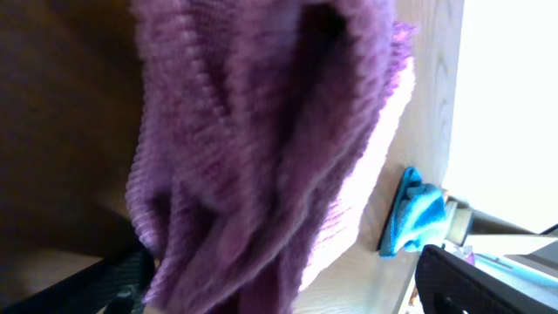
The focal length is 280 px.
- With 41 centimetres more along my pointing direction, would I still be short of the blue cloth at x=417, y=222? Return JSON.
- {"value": false}
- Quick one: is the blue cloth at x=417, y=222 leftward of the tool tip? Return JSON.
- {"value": false}
